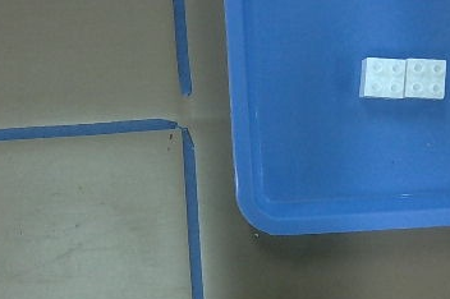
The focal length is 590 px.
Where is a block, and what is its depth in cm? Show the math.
Position in the image: (382, 73)
Opposite edges: (363, 77), (405, 79)
Size in pixels = √((405 − 363)² + (79 − 77)²) = 42 px
Physical size ≈ 3.5 cm
Depth = focal length × physical size / size in pixels = 590 × 3.5 / 42 = 49.2 cm
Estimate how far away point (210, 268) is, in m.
0.518
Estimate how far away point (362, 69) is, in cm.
50.6
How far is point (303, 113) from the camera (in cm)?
51.0
